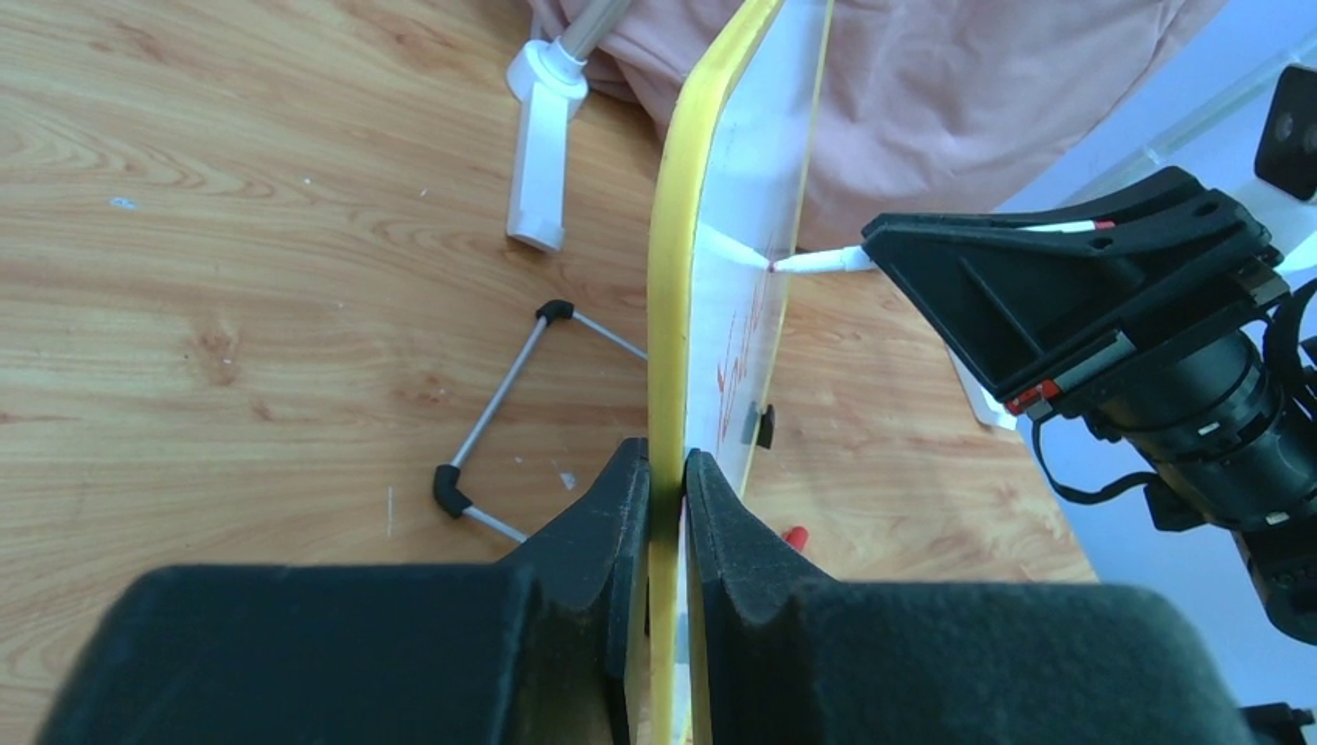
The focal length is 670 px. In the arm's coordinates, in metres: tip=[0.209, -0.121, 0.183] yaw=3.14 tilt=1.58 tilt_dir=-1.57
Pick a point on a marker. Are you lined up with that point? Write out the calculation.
Marker: pixel (844, 259)
Where the gripper would land if lowered straight down: (667, 462)
Gap right in the image ≈ 0.083 m
Gap up in the image ≈ 0.128 m
Image right, in the arm's axes = (cos(yaw), sin(yaw)) = (cos(3.14), sin(3.14)) = (-1.000, 0.002)
Image up, in the arm's axes = (-sin(yaw), cos(yaw)) = (-0.002, -1.000)
Move = gap right × image right + gap up × image up = 0.083 × (-1.000, 0.002) + 0.128 × (-0.002, -1.000) = (-0.083, -0.128) m
Goal = tip + move = (0.209, -0.121) + (-0.083, -0.128) = (0.126, -0.249) m
Length of the move = √((-0.083)² + (-0.128)²) = 0.153 m
Lined up (within 0.02 m)? 0.153 ≥ 0.02, so no
